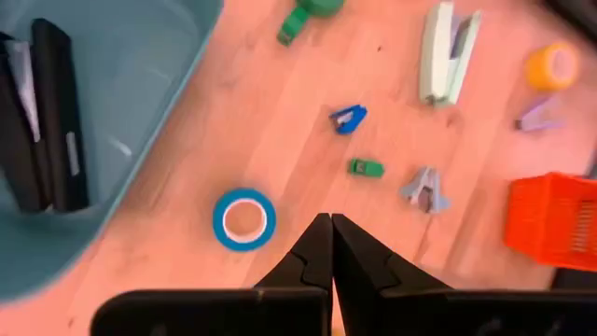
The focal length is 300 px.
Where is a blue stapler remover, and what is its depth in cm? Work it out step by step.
Position in the image: (347, 119)
Edge pixels: (334, 126), (367, 112)
Apparent size = sqrt((367 - 334)**2 + (126 - 112)**2) = 36 px
Actual size ~ 3.9 cm
Distance = focal length * actual size / apparent size = 300 * 3.9 / 36 = 32.5 cm
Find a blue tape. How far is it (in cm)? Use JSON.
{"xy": [244, 219], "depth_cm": 30.7}
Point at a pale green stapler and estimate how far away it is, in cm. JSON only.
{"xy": [447, 60], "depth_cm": 35.1}
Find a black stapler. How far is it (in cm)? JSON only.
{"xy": [47, 112], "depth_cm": 24.2}
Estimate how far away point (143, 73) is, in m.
0.288
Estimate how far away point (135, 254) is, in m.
0.289
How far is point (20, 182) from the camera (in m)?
0.235
